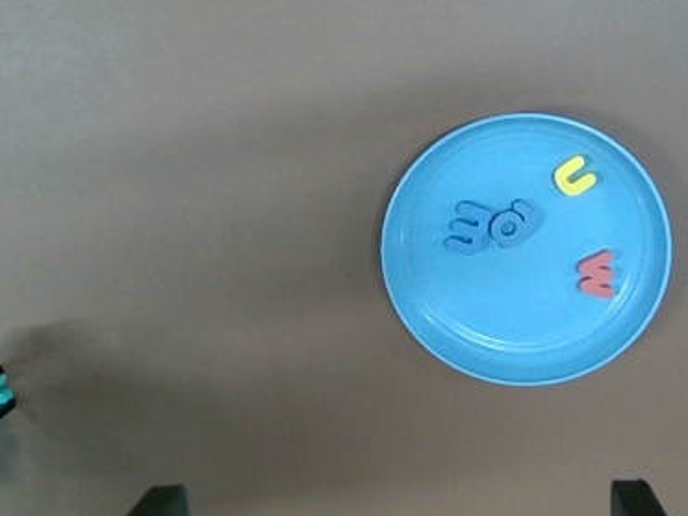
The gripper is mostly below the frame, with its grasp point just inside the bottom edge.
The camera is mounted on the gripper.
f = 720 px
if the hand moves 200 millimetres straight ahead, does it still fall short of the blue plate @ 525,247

Yep.

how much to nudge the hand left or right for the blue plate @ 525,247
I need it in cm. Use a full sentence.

Centering the tool tip on the blue plate @ 525,247 calls for a sideways translation of 6.9 centimetres to the right.

